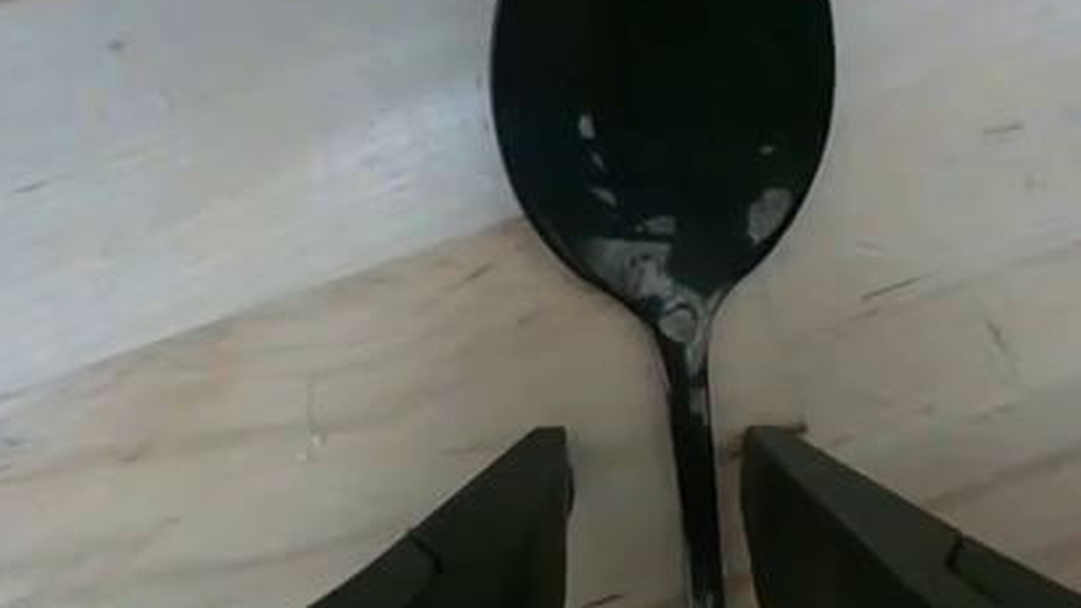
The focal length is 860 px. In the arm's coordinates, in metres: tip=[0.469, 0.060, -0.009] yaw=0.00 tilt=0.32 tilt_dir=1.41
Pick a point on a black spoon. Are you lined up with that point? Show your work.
Black spoon: at (667, 22)
Where the gripper would land: (666, 467)
Error right in the picture: about 0.000 m
Error up in the picture: about 0.053 m
Picture right, in the arm's axes = (cos(yaw), sin(yaw)) = (cos(0.00), sin(0.00)) = (1.000, 0.000)
Picture up, in the arm's axes = (-sin(yaw), cos(yaw)) = (0.000, 1.000)
Move = error right * picture right + error up * picture up = 0.000 * (1.000, 0.000) + 0.053 * (0.000, 1.000) = (0.000, 0.053) m
New position = tip + move = (0.469, 0.060) + (0.000, 0.053) = (0.469, 0.113) m
Distance to move = sqrt(0.000^2 + 0.053^2) = 0.053 m
Lined up (within 0.02 m)? 0.053 >= 0.02, so no
